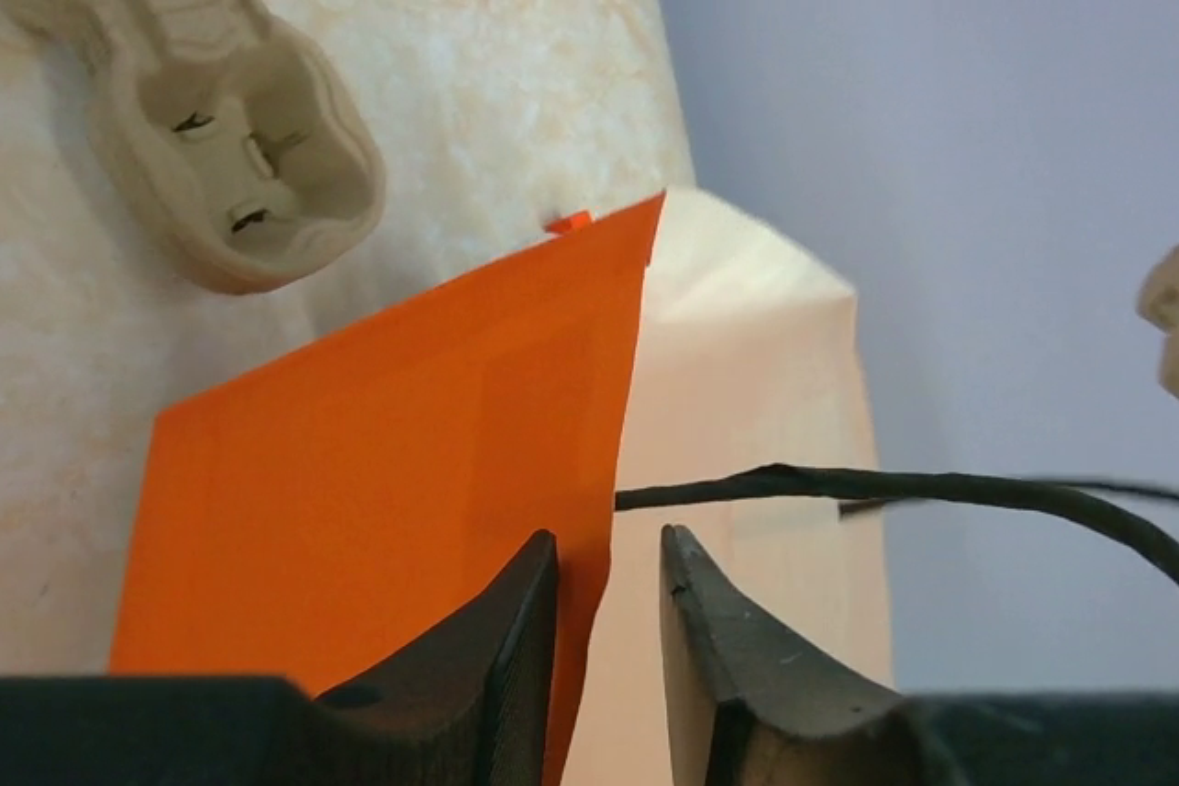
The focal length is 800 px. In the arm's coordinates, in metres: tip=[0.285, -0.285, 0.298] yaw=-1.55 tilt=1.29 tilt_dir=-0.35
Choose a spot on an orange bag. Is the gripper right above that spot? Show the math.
Orange bag: pixel (359, 472)
Where the gripper would land: (381, 564)
Error right in the image ≈ 0.004 m
Error up in the image ≈ 0.026 m
Image right, in the arm's axes = (cos(yaw), sin(yaw)) = (cos(-1.55), sin(-1.55)) = (0.021, -1.000)
Image up, in the arm's axes = (-sin(yaw), cos(yaw)) = (1.000, 0.021)
Move = error right × image right + error up × image up = 0.004 × (0.021, -1.000) + 0.026 × (1.000, 0.021) = (0.026, -0.003) m
Target = tip + move = (0.285, -0.285) + (0.026, -0.003) = (0.311, -0.288) m
Length of the move = √(0.026² + (-0.003)²) = 0.026 m
Lined up (within 0.02 m)? 0.026 ≥ 0.02, so no
